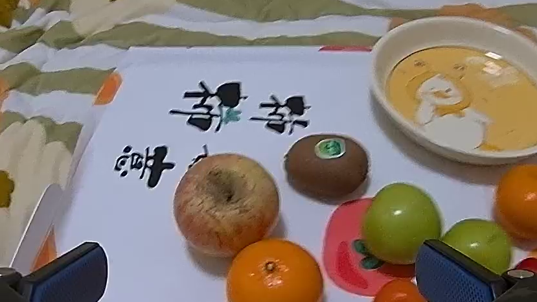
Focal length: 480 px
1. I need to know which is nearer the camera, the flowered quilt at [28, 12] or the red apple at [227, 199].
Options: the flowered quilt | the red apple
the red apple
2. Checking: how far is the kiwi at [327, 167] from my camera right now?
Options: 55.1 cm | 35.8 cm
35.8 cm
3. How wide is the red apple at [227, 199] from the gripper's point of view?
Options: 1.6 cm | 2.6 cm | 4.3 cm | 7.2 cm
7.2 cm
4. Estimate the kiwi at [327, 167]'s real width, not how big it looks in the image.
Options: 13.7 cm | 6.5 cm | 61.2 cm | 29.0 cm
6.5 cm
